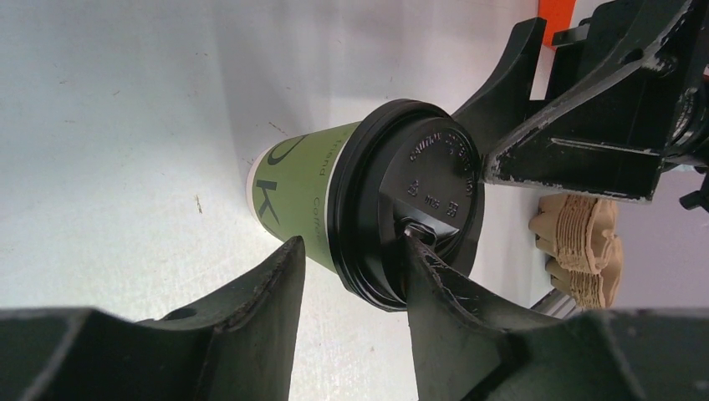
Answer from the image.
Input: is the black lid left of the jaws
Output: No
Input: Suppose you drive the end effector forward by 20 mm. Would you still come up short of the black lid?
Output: No
